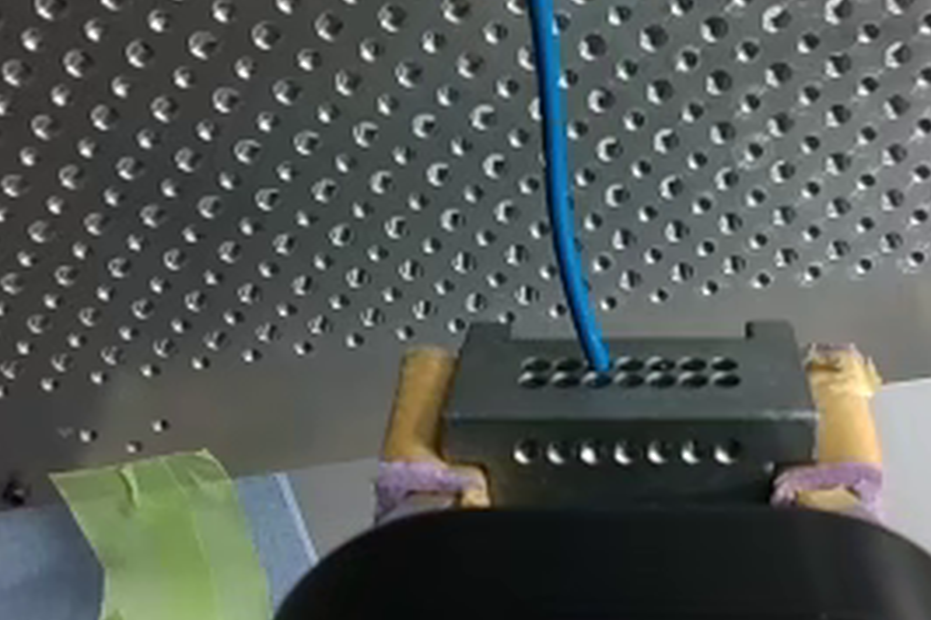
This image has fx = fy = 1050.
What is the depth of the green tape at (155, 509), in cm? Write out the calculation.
Real span: about 7.0 cm
Edges: (98, 558), (250, 533)
Apparent span = sqrt((250 - 98)^2 + (558 - 533)^2) = 154 px
Distance from the camera = focal length * real span / apparent span = 1050 * 7.0 / 154 = 47.7 cm
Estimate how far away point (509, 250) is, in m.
0.389
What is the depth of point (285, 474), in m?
0.477
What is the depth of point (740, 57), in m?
0.350
